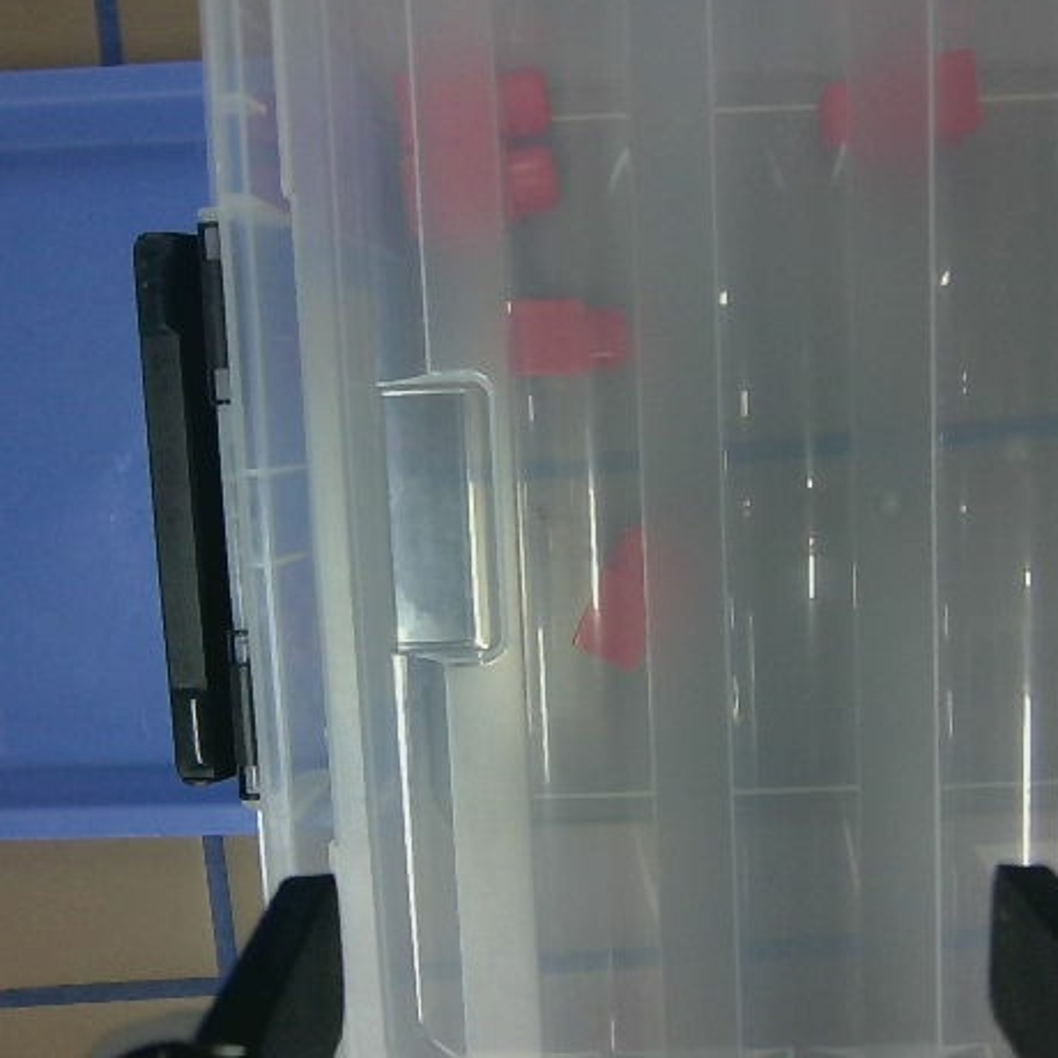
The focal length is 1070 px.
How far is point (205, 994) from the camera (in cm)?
51.0
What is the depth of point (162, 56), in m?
0.457
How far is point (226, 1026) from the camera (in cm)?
11.1
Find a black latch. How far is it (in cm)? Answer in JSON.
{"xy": [180, 265], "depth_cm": 32.1}
